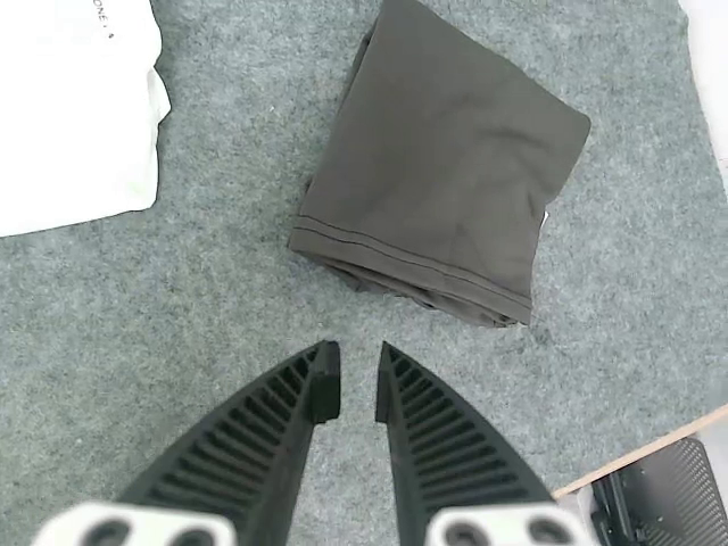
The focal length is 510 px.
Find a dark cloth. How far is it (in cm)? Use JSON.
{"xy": [451, 150], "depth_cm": 31.1}
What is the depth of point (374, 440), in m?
0.301
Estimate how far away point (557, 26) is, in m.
0.351
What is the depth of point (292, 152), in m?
0.296
